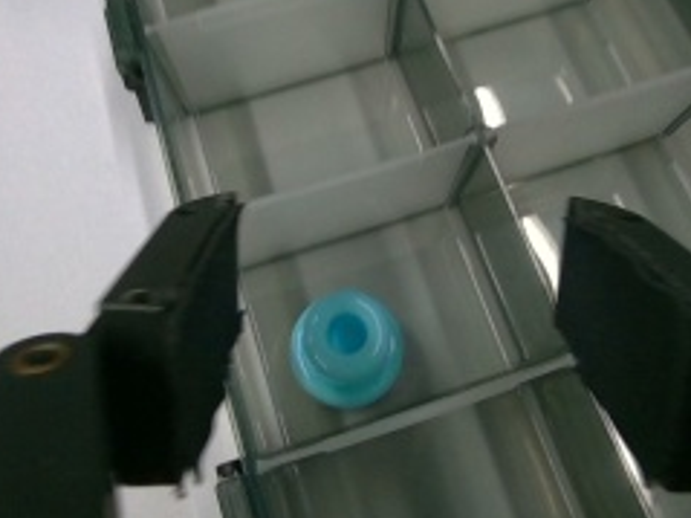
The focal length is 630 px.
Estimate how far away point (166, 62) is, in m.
0.154
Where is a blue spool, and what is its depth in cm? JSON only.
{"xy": [348, 331], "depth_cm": 12.7}
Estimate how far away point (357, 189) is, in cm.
13.7
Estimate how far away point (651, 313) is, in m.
0.071
